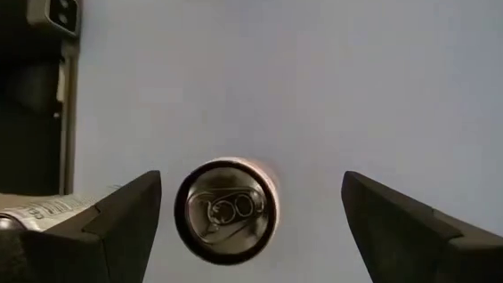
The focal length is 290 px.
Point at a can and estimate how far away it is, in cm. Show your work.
Position in the image: (226, 206)
Endpoints: (227, 157), (227, 264)
Span in the image = 264 - 157 = 107 px
Physical span ~ 5.7 cm
Distance from the camera = focal length * physical span / span in the image = 290 * 5.7 / 107 = 15.4 cm
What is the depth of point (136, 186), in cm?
8.8
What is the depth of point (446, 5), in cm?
27.1
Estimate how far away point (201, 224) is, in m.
0.16
